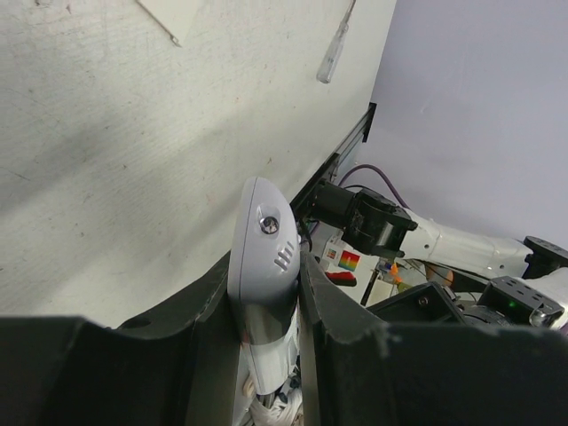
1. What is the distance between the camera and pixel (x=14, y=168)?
About 13.1 cm
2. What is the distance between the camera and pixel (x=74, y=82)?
About 13.9 cm
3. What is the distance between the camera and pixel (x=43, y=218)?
About 14.9 cm
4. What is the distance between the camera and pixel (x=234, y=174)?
About 29.7 cm
